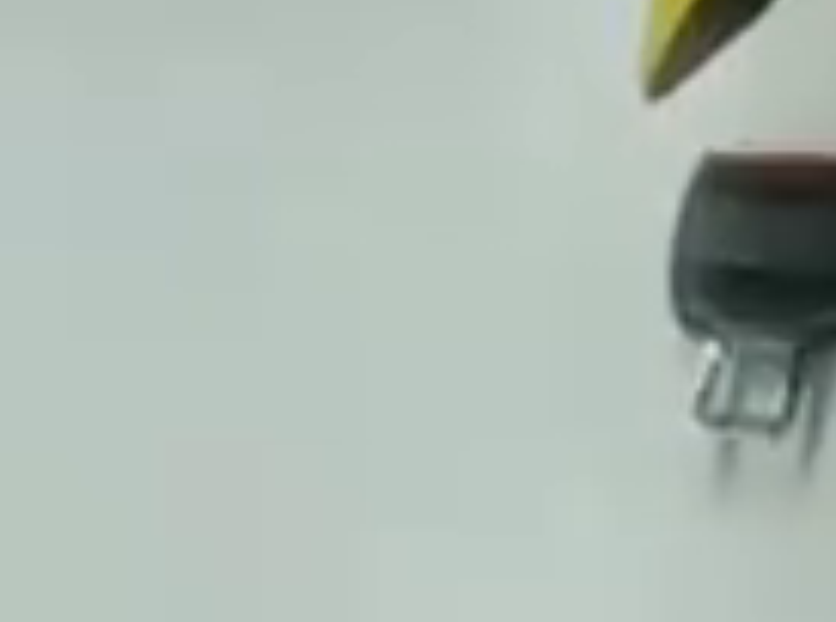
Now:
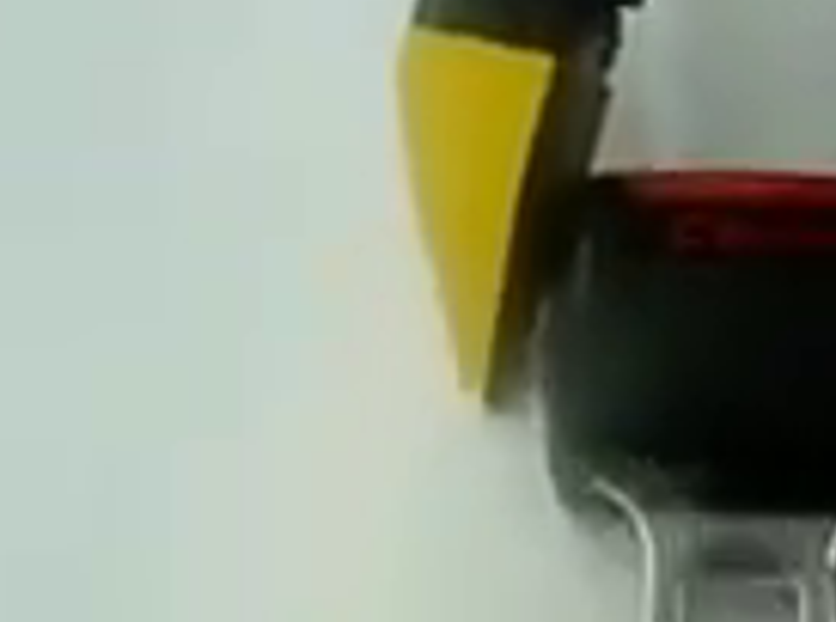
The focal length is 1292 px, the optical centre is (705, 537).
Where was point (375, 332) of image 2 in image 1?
[479, 513]
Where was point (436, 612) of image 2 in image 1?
out of view
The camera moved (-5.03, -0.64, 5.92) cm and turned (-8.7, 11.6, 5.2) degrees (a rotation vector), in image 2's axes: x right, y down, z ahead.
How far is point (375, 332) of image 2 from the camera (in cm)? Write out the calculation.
In image 1: (479, 513)
Lens distortion: too large to triangulate
Estimated depth: about 18.1 cm
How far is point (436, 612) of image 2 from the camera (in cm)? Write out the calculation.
In image 1: out of view, so can't triangulate
Estimated depth: about 15.5 cm
